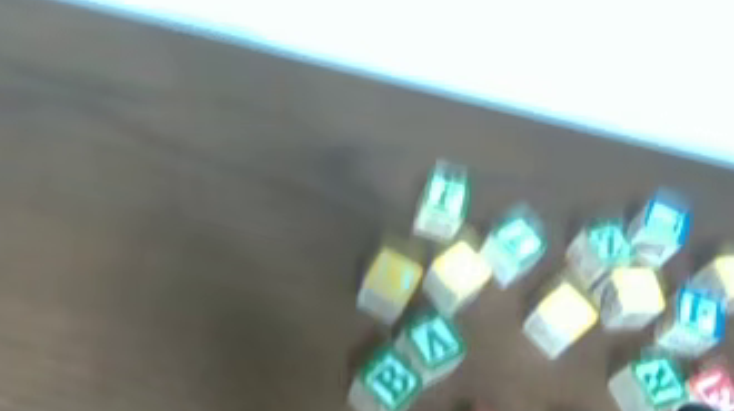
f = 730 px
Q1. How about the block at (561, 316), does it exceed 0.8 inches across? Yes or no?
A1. Yes.

